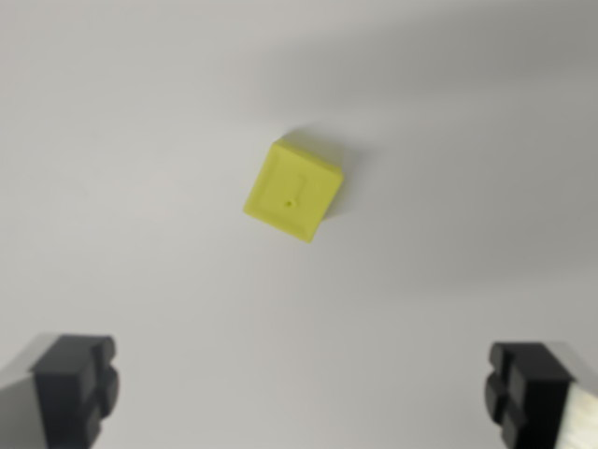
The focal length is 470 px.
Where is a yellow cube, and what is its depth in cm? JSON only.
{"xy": [295, 187], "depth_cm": 32.5}
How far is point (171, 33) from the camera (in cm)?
35.0
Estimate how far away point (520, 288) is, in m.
0.392
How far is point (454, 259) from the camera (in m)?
0.388
